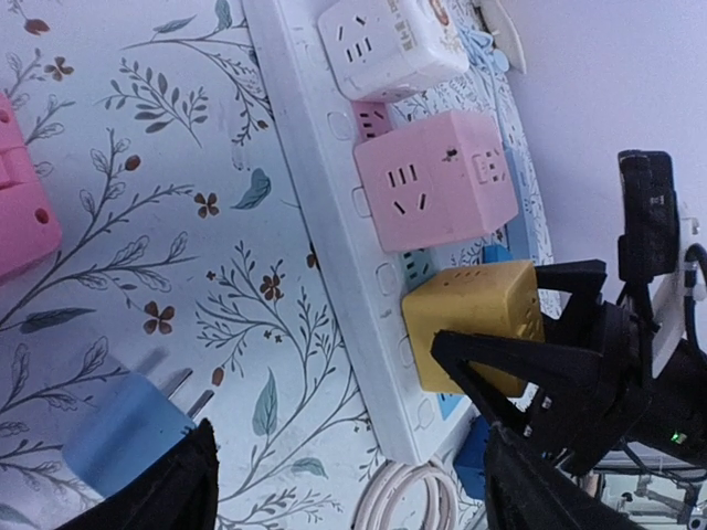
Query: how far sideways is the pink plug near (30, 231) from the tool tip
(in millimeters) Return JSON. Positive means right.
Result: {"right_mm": -98}
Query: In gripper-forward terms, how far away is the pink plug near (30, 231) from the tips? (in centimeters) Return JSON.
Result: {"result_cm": 2}
